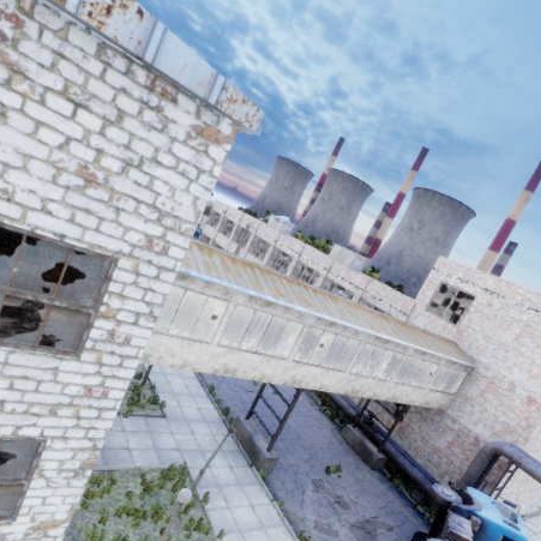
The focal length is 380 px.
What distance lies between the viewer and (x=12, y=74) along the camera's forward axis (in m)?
5.70

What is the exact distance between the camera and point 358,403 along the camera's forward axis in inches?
1011

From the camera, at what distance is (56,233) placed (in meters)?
6.54

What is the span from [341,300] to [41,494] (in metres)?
11.8

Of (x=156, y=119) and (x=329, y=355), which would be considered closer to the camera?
(x=156, y=119)

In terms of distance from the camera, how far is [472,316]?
21816 mm

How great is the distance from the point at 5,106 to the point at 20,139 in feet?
1.44

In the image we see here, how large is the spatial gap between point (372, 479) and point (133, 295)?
57.9ft

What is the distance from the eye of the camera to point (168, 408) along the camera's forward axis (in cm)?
1739

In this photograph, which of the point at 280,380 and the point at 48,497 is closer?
the point at 48,497

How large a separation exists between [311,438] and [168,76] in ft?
63.0

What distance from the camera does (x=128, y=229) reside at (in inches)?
278

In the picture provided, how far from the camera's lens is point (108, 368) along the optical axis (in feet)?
25.3

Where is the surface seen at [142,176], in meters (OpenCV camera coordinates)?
(-2.20, -1.57, 6.89)

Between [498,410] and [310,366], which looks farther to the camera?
[498,410]

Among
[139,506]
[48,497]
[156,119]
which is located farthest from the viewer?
[139,506]

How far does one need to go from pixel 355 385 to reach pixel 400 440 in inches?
381

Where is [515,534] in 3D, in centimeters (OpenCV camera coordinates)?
(941, 1017, 1350)

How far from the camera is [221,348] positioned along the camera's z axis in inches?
476

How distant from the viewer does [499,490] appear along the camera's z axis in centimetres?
1841

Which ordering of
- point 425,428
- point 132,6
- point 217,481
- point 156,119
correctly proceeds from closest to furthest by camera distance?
point 132,6
point 156,119
point 217,481
point 425,428

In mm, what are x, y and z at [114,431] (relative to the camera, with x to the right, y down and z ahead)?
(-5954, 6218, 14401)

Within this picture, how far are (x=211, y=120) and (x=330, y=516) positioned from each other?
15.4m
